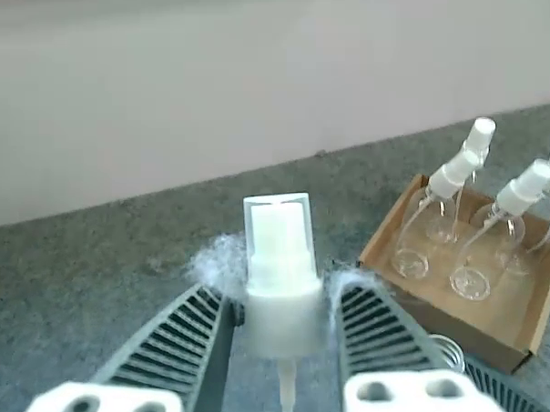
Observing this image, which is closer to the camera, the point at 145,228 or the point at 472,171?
the point at 472,171

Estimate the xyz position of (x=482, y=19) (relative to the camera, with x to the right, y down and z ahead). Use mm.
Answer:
(249, -224, 497)

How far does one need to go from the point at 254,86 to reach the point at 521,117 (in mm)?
406

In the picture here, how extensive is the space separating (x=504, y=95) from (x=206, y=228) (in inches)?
18.35

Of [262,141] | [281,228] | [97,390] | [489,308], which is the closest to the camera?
[97,390]

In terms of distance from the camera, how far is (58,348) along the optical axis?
1.253 ft

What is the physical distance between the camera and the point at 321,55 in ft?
1.536

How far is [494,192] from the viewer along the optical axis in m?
0.499

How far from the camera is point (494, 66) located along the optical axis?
55.6 cm

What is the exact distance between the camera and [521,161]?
53.7cm

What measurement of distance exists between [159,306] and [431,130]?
1.442 feet

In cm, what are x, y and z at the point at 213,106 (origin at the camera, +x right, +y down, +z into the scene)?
(-7.1, -11.4, 47.2)

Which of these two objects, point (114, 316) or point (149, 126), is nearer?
point (114, 316)

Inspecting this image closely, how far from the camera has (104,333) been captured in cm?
39.0

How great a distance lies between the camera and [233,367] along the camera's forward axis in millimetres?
361

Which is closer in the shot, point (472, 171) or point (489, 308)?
point (472, 171)

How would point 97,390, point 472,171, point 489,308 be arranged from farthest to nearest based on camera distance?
point 489,308 > point 472,171 > point 97,390

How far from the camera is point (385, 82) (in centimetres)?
51.9

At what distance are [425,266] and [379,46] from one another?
0.257 meters

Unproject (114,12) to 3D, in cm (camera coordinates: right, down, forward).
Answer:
(-14.7, -17.8, 37.8)

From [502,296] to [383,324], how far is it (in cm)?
36.4

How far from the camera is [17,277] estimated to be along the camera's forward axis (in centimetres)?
44.2

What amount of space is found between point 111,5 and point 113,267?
0.261 metres
